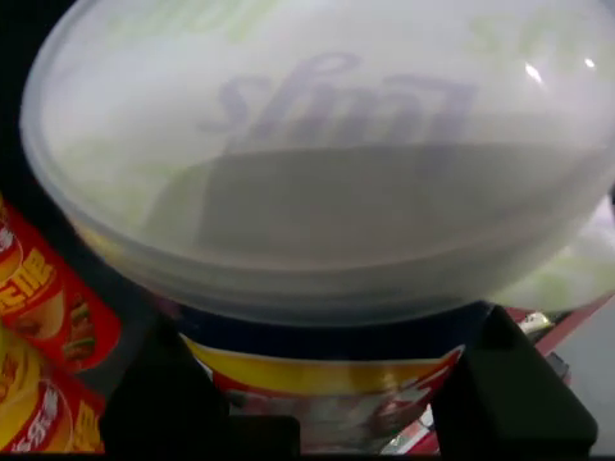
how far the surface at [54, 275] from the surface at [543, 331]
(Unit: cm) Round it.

76 centimeters

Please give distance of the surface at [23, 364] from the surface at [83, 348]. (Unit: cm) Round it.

20 centimeters

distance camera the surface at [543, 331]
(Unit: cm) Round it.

74 centimeters

